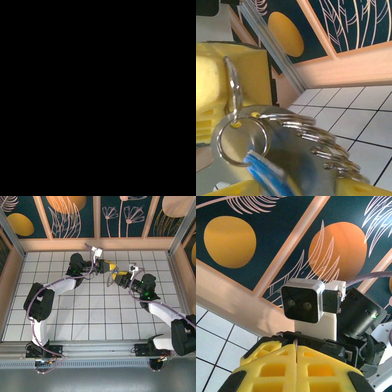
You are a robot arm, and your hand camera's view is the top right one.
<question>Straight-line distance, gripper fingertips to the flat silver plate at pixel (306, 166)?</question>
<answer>roughly 18 mm</answer>
